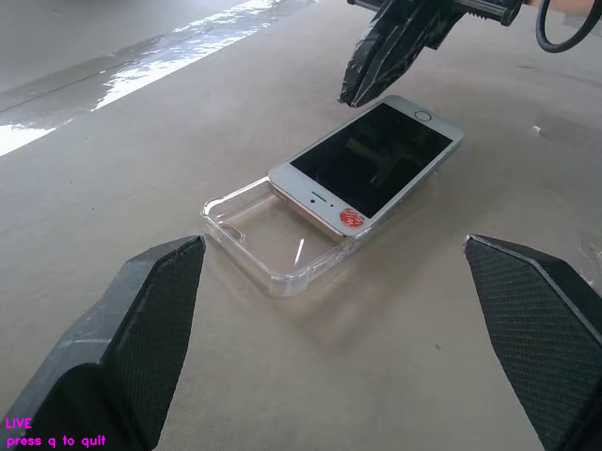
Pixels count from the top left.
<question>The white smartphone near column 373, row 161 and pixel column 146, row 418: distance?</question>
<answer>about 161 mm</answer>
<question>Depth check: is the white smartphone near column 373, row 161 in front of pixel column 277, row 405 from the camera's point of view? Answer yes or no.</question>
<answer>no</answer>
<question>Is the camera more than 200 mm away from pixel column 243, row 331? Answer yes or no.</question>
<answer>no</answer>
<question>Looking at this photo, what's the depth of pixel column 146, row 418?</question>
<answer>about 66 mm</answer>
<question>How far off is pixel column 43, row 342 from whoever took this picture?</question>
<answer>about 128 mm</answer>
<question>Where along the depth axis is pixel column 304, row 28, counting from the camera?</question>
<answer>about 367 mm</answer>
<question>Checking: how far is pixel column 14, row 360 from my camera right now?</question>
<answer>about 122 mm</answer>
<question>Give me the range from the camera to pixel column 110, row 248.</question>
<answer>about 160 mm</answer>
